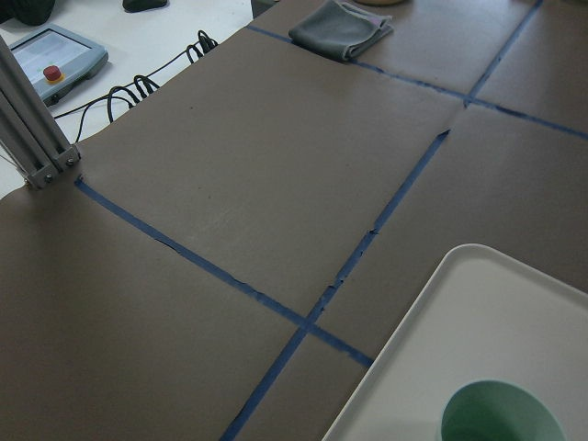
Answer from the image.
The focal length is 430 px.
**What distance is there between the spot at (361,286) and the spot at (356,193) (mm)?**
About 118 mm, straight-line.

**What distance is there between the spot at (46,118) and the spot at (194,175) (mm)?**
About 176 mm, straight-line.

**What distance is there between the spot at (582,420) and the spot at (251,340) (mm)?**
About 272 mm, straight-line.

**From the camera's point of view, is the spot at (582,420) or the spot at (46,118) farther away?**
It's the spot at (46,118).

